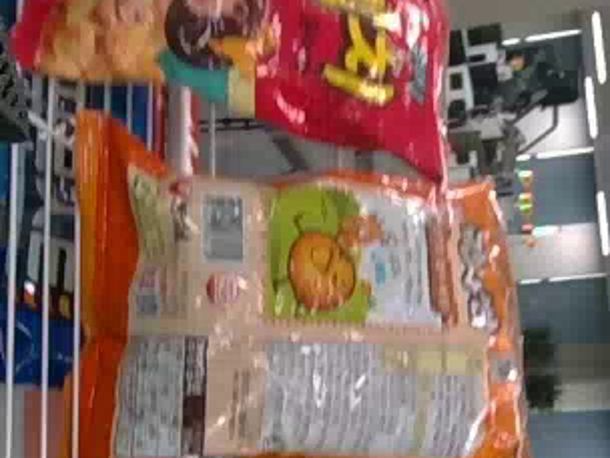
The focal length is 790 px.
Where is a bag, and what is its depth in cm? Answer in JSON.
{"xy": [326, 318], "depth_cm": 36.0}
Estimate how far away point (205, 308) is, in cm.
34.1
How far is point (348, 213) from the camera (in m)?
0.37
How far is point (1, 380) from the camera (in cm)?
41.1
